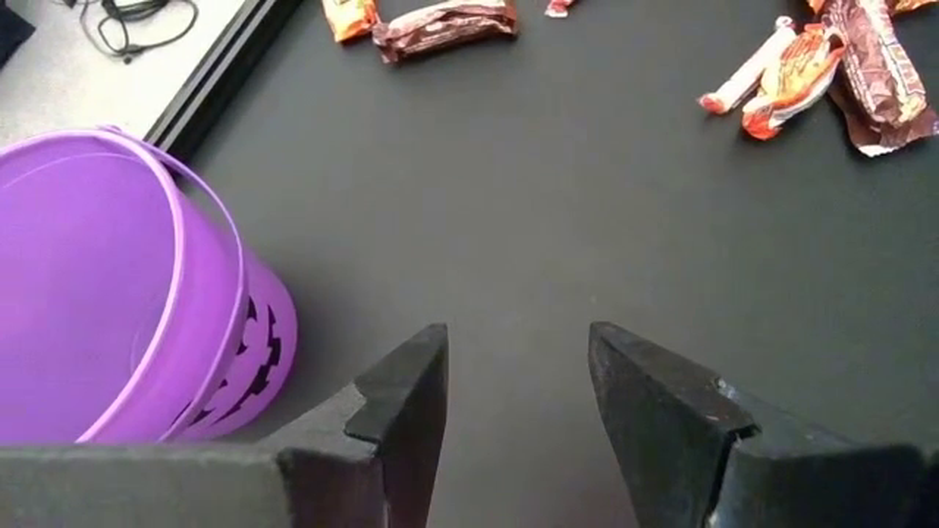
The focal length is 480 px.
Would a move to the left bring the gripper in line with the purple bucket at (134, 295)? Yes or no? yes
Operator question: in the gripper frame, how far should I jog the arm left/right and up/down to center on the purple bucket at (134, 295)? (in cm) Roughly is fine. 21 cm to the left; 5 cm down
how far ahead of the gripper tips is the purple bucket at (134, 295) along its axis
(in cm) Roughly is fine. around 15 cm
